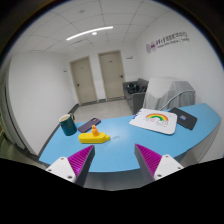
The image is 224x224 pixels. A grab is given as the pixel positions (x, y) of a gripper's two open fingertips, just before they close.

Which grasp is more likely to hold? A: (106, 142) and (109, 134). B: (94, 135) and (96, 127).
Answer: B

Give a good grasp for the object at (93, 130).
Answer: [[89, 132], [100, 131]]

